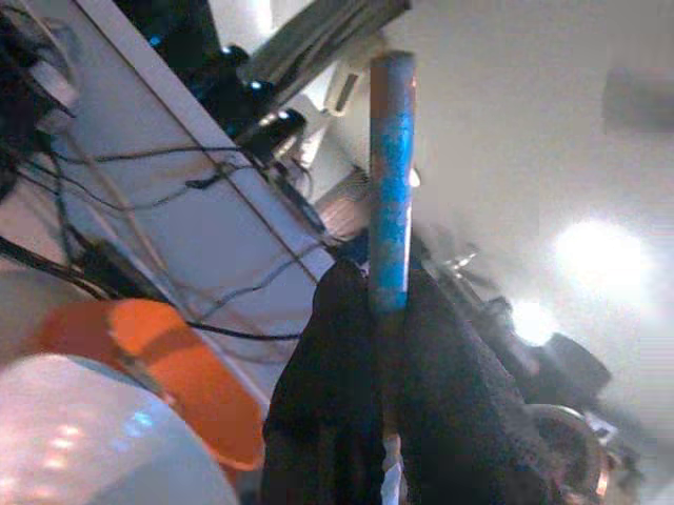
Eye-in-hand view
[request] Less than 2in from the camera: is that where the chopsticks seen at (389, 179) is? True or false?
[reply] False
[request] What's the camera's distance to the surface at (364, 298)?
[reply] The surface at (364, 298) has a depth from the camera of 3in.
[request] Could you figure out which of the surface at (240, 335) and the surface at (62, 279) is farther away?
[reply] Out of the surface at (240, 335) and the surface at (62, 279), the one further from the camera is the surface at (240, 335).
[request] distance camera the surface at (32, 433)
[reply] The depth of the surface at (32, 433) is 7in.
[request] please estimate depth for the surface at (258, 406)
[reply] From the viewpoint of this photo, the surface at (258, 406) is 17in away.
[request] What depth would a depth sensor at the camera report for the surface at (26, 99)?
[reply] Looking through the camera, the surface at (26, 99) is about 18in away.
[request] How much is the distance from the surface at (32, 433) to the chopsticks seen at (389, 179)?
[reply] As the crow flies, the surface at (32, 433) to the chopsticks seen at (389, 179) is 8in.
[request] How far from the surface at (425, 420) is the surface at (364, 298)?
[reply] The direct distance between the surface at (364, 298) and the surface at (425, 420) works out to 1in.
